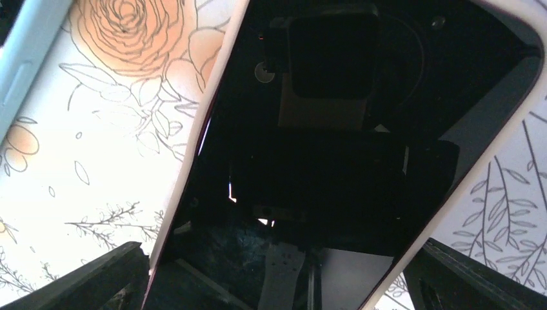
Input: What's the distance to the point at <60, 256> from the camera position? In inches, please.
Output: Looks like 4.7 inches.
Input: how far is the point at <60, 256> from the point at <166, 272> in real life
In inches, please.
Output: Estimated: 2.5 inches.
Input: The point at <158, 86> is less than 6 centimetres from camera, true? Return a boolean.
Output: False
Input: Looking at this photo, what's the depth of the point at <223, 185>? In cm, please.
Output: The point at <223, 185> sits about 8.3 centimetres away.
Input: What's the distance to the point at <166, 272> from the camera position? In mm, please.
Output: The camera is 94 millimetres from the point at <166, 272>.
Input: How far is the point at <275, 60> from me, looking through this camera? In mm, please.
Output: Close to 73 millimetres.
